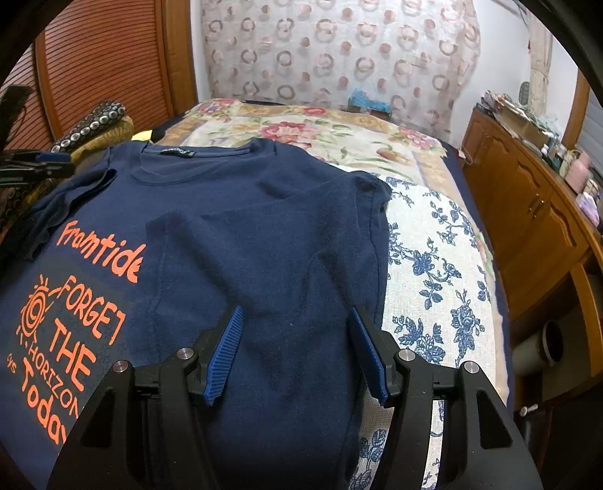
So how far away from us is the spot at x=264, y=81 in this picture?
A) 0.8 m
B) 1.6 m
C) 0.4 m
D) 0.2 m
B
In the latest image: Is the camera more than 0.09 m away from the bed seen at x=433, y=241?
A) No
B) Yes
B
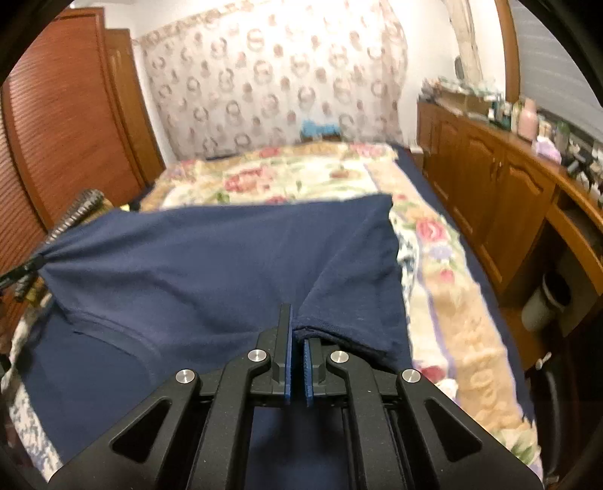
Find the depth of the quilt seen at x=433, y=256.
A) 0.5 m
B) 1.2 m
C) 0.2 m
A
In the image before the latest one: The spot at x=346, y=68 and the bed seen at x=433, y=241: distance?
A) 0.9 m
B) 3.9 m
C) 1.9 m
C
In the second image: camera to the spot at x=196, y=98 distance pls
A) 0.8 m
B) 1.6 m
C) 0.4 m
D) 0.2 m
B
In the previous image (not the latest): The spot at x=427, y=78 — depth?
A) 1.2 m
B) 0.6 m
A
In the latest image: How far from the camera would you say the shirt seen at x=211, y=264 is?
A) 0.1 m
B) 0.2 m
B
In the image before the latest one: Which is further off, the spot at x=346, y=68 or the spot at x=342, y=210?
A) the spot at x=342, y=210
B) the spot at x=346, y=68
B
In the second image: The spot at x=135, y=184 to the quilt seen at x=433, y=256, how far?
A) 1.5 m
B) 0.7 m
A
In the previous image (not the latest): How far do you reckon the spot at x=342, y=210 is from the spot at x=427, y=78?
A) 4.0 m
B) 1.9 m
B
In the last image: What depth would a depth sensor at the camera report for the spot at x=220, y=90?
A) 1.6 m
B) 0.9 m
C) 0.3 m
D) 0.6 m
A
